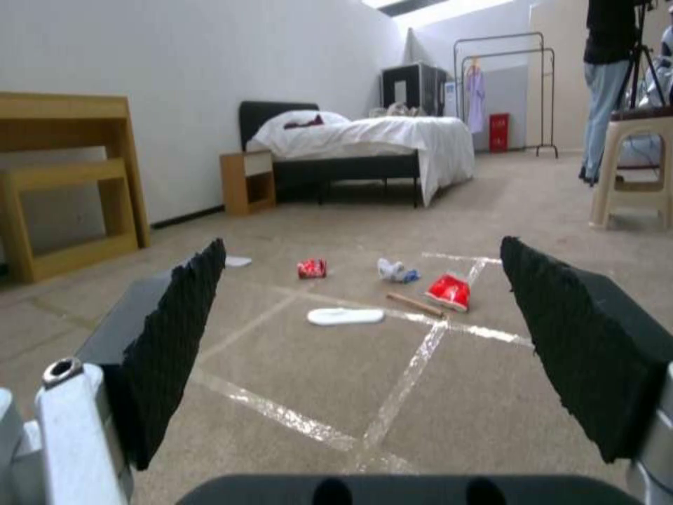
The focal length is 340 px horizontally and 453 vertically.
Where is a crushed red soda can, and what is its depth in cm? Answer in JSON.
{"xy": [312, 268], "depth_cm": 161.4}
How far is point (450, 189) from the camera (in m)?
3.46
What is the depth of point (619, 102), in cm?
284.0
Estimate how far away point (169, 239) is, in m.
2.61
